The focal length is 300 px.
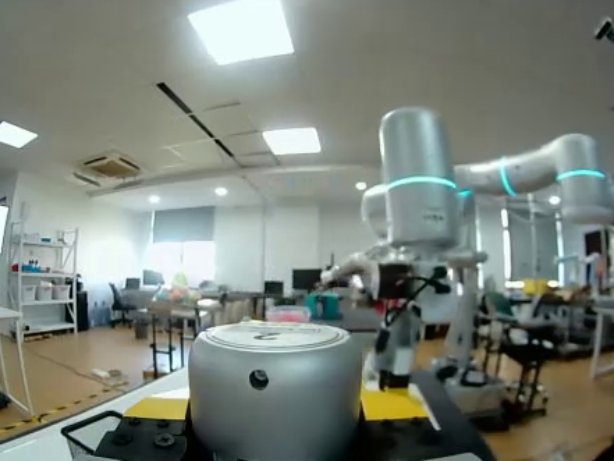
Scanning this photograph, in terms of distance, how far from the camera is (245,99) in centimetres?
252.0

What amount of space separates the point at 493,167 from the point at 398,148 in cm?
41.0

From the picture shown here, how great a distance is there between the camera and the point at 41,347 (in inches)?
94.05

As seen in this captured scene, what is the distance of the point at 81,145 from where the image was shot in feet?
9.15

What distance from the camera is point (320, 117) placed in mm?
2903

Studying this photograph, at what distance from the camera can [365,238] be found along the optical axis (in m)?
5.19

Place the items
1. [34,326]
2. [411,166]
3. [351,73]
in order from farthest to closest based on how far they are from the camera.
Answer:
[34,326]
[351,73]
[411,166]

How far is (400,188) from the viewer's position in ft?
1.15

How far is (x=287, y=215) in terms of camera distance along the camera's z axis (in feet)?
17.36

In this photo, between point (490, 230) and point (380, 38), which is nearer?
point (380, 38)

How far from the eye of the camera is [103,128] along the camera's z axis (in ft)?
8.43

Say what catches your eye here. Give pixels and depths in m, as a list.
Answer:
- probe [274, 382]: 0.064 m

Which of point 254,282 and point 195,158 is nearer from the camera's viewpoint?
point 195,158

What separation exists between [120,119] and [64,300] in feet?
9.98

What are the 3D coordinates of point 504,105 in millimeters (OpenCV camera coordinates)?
(1933, -1273, 2213)

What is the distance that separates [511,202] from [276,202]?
4.23 meters

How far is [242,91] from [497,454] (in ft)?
10.86

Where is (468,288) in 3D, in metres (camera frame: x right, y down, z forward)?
(1.228, 0.403, 1.960)
